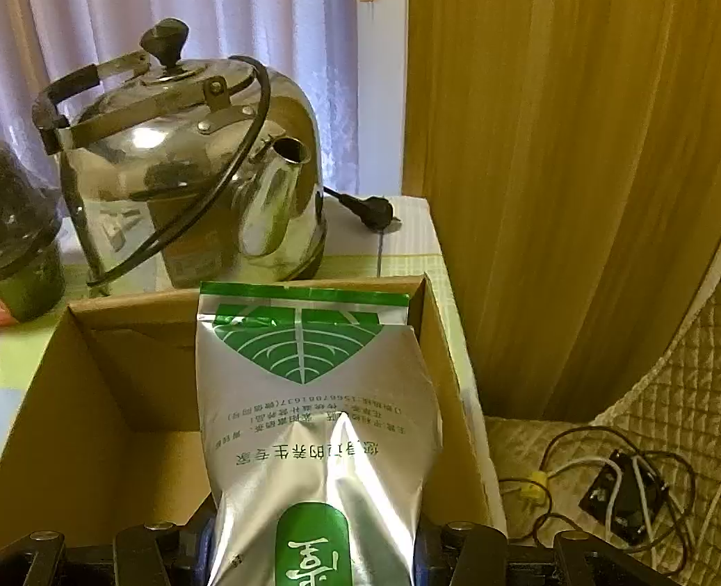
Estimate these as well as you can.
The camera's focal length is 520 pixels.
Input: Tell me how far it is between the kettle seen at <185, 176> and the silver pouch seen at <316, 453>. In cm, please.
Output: Roughly 28.9 cm.
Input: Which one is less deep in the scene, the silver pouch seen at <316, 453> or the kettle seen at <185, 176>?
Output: Should be the silver pouch.
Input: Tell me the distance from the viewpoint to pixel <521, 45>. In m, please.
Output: Approximately 0.492 m.
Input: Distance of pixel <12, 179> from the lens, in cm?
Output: It's about 37.5 cm away.
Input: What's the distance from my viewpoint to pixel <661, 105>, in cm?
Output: The camera is 52.9 cm from pixel <661, 105>.
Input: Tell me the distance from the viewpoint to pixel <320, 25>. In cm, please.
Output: It's roughly 121.0 cm from the lens.
